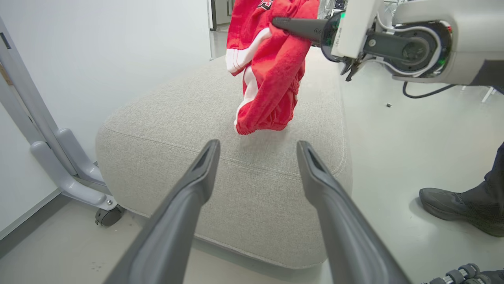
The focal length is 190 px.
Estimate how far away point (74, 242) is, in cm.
49.5
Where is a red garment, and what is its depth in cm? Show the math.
Pixel: (266, 51)
Edges: (226, 58), (304, 71)
Apparent size = √((304 - 226)² + (71 - 58)²) = 79 px
True size ≈ 10.6 cm
Depth = focal length · true size / apparent size = 190 · 10.6 / 79 = 25.5 cm
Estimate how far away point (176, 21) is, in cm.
91.3
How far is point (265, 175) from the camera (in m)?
0.309
